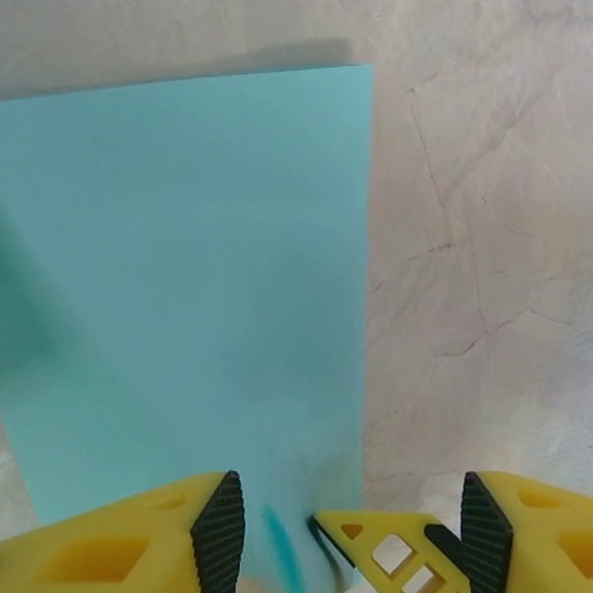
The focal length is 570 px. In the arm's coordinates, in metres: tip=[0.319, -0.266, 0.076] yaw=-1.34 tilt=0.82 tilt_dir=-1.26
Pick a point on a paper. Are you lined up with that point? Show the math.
Paper: pixel (155, 241)
Spot straight below the gripper: (170, 376)
Gap right in the picture ≈ 0.001 m
Gap up in the picture ≈ 0.033 m
Picture right, in the arm's axes = (cos(yaw), sin(yaw)) = (cos(-1.34), sin(-1.34)) = (0.229, -0.973)
Picture up, in the arm's axes = (-sin(yaw), cos(yaw)) = (0.973, 0.229)
Move = gap right × picture right + gap up × picture up = 0.001 × (0.229, -0.973) + 0.033 × (0.973, 0.229) = (0.032, 0.007) m
Goal = tip + move = (0.319, -0.266) + (0.032, 0.007) = (0.351, -0.259) m
Distance to move = √(0.032² + 0.007²) = 0.033 m
Lined up (within 0.02 m)? 0.033 ≥ 0.02, so no
